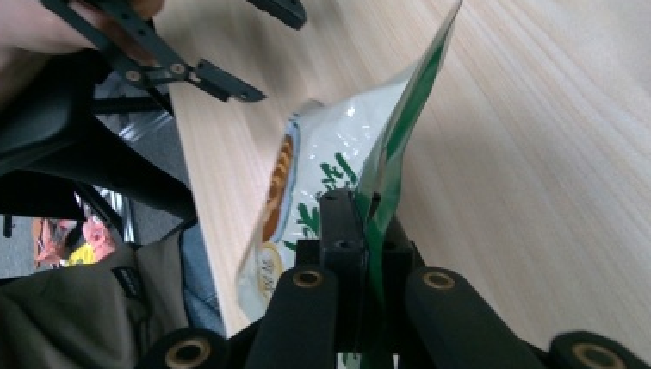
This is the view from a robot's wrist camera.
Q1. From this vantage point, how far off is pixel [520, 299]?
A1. 16.2cm

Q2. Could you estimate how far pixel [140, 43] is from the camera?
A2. 19.0cm

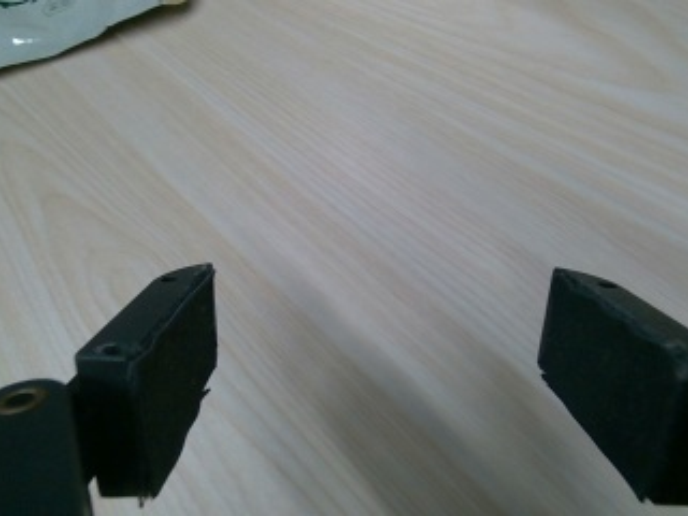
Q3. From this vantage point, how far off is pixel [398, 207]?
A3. 14.9cm

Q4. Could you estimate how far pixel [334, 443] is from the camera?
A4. 12.3cm

